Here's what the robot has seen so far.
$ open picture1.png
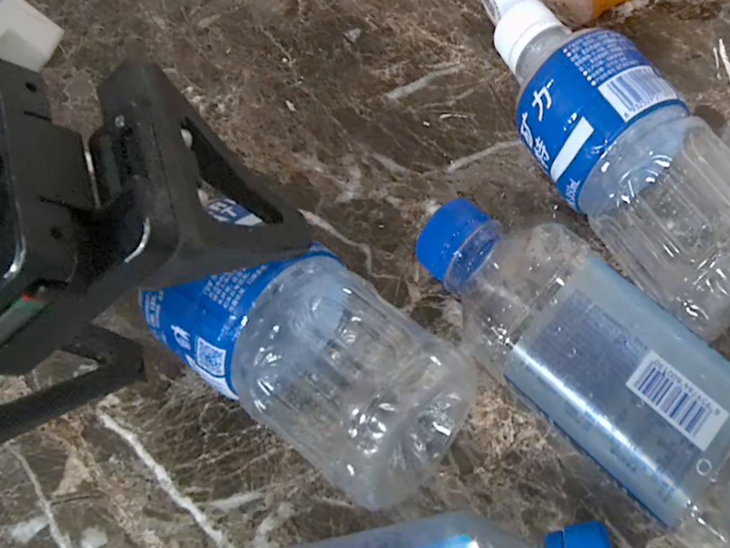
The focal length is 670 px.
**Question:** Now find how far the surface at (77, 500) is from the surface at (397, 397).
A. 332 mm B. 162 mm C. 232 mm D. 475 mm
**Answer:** B. 162 mm

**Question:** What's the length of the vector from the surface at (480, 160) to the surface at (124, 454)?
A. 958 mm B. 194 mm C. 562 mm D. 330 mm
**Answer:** B. 194 mm

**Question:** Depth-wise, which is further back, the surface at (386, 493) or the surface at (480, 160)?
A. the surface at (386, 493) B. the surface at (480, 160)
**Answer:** B. the surface at (480, 160)

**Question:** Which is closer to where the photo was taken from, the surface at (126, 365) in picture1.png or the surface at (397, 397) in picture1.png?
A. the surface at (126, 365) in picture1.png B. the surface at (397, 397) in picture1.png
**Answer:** B. the surface at (397, 397) in picture1.png

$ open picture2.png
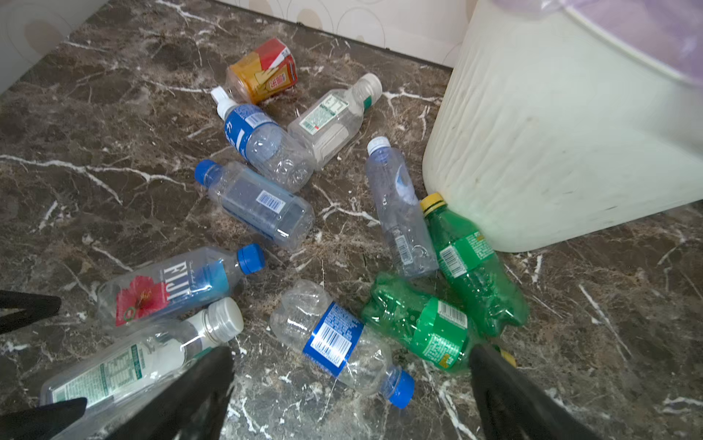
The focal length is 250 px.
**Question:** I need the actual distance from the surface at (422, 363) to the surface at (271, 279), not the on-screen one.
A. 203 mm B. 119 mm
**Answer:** A. 203 mm

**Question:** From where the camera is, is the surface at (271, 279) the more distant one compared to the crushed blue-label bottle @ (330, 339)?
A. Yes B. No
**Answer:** A. Yes

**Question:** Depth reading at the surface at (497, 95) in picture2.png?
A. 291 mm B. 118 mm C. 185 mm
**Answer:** C. 185 mm

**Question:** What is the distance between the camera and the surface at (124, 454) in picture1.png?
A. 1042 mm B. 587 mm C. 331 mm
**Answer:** C. 331 mm

